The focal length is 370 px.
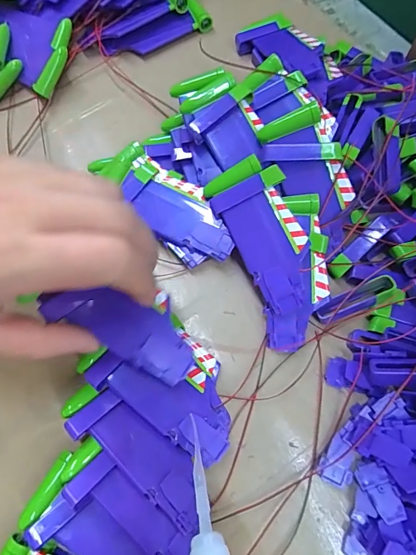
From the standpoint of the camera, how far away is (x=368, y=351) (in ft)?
0.678

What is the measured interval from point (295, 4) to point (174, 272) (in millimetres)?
257

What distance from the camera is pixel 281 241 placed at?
0.214 meters

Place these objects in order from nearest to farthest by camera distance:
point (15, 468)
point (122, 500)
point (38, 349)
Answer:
point (38, 349) < point (122, 500) < point (15, 468)

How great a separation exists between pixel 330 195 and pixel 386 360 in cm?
10.0

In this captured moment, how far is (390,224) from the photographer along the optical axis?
0.222 meters

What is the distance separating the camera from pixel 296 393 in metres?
0.213

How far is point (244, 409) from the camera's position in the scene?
213 mm

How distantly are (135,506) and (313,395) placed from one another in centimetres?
11.1

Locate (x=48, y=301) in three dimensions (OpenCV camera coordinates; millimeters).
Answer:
(-75, 11, 174)

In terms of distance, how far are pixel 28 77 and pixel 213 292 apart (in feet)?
0.706

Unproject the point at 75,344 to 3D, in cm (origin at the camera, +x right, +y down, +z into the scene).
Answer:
(-6.1, 3.1, 17.2)

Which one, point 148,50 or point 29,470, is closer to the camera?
point 29,470

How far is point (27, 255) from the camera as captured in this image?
5.23 inches

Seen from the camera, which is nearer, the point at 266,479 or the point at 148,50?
the point at 266,479

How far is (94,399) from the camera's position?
19.8 cm

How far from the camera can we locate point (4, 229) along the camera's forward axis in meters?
0.130

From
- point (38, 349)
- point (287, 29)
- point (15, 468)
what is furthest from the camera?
point (287, 29)

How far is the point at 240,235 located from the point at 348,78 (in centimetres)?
13.8

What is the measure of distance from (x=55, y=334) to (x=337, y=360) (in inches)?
6.10

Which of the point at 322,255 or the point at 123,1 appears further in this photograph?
the point at 123,1

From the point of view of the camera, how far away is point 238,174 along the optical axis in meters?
0.218

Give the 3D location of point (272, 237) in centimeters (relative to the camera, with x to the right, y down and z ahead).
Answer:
(3.8, -2.3, 21.5)
